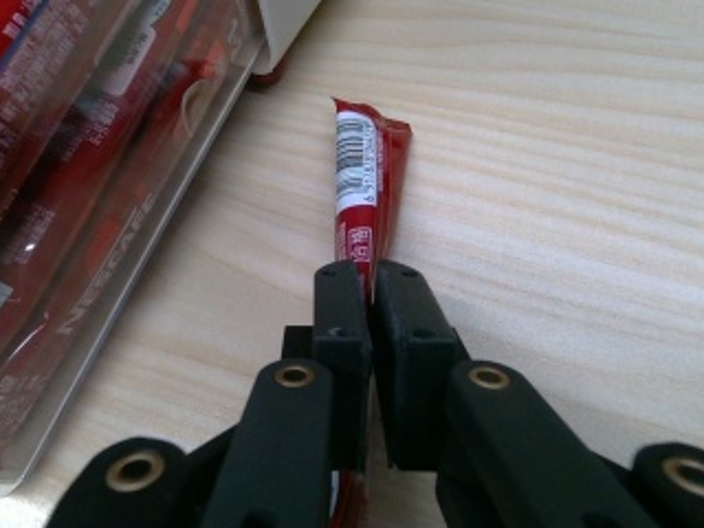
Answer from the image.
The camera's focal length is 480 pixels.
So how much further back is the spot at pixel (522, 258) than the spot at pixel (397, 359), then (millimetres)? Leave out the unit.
55
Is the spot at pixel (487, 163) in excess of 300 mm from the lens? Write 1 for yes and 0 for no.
0
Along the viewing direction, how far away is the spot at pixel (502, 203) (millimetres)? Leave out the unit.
139
